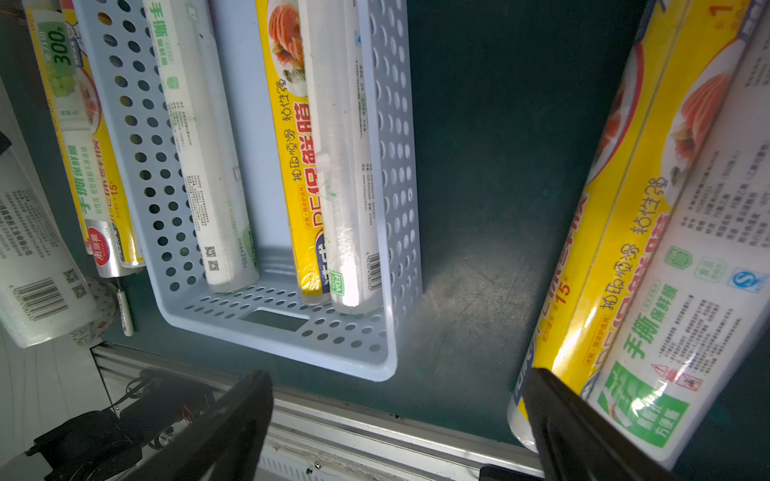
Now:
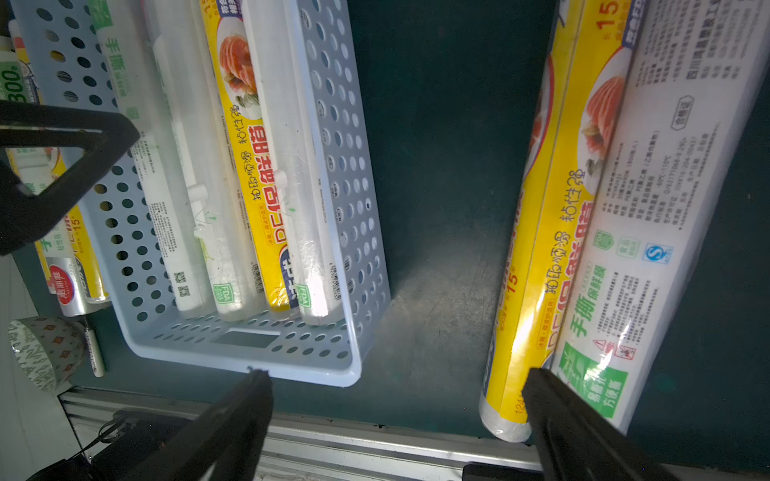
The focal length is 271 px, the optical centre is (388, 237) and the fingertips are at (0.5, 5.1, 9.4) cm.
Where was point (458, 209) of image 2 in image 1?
[505, 207]
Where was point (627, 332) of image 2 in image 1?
[695, 361]
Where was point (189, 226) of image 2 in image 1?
[222, 202]
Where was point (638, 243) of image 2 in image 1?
[724, 266]
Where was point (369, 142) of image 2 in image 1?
[414, 128]
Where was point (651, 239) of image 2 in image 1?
[742, 263]
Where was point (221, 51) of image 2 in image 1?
[271, 20]
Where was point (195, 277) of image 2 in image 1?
[225, 253]
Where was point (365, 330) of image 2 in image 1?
[400, 325]
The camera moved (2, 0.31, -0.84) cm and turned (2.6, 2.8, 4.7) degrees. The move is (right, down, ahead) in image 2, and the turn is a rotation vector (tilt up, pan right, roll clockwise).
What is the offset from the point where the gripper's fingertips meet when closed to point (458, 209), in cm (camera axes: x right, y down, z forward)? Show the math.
Match in image 1: (505, 207)
Lens distortion: small
With the camera's turn undone = (505, 207) rotated by (-2.6, -2.8, -4.7) degrees = (487, 211)
Disparity in x = 487 − 458 = 29 px
Pixels from centre = 487 − 388 = 99 px
Depth = (focal length × move right − pixels from centre × move ahead) ÷ disparity = (271 × 2 − 99 × (-0.84)) ÷ 29 = (542 − (-83.16)) ÷ 29 = 625.16 ÷ 29 = 21.6 cm
Right of the camera ≈ 5.5 cm
Down from the camera ≈ -2.1 cm
From the fingertips = (right, down, depth) − fingertips = (5.5, -2.1, 21.6) − (0.5, 5.1, 9.4) = (5.0, -7.2, 12.2) cm
Between the fingers? no
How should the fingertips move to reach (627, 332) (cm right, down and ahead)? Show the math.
Match in image 1: (695, 361)
Lens distortion: small
With the camera's turn undone = (695, 361) rotated by (-2.6, -2.8, -4.7) degrees = (681, 345)
Disparity in x = 681 − 627 = 54 px
Pixels from centre = 681 − 388 = 293 px
Depth = (focal length × move right − pixels from centre × move ahead) ÷ disparity = (271 × 2 − 293 × (-0.84)) ÷ 54 = (542 − (-246.12)) ÷ 54 = 788.12 ÷ 54 = 14.6 cm
Right of the camera ≈ 12.9 cm
Down from the camera ≈ 4.8 cm
From the fingertips = (right, down, depth) − fingertips = (12.9, 4.8, 14.6) − (0.5, 5.1, 9.4) = (12.4, -0.3, 5.2) cm
Between the fingers? no
